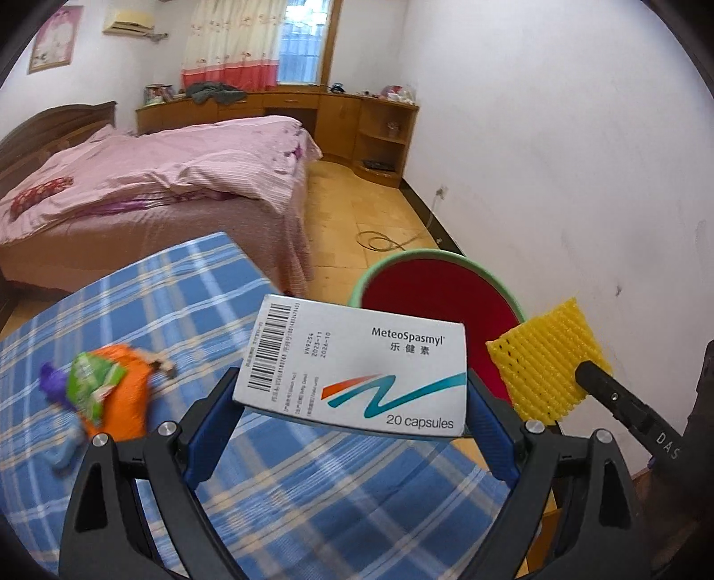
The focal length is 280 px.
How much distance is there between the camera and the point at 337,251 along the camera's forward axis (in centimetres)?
145.8

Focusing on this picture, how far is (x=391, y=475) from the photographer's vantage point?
0.571ft

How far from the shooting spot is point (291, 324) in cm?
10.5

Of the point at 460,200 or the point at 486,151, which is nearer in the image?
the point at 486,151

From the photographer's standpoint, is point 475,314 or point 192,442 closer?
point 192,442

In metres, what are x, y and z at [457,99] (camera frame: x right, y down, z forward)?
(0.644, -1.211, 1.297)

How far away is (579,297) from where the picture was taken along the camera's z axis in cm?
64.8

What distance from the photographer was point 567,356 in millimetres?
148

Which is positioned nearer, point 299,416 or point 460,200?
point 299,416

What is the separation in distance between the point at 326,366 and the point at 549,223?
1026 mm

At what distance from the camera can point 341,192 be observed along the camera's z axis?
213.6cm

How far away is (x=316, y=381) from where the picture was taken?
0.09m

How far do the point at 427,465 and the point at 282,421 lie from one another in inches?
4.77

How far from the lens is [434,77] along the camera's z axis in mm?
1532

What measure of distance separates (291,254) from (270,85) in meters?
2.89

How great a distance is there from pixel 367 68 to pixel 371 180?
1.59m

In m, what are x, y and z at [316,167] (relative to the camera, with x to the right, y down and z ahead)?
(-0.381, -1.326, 2.616)
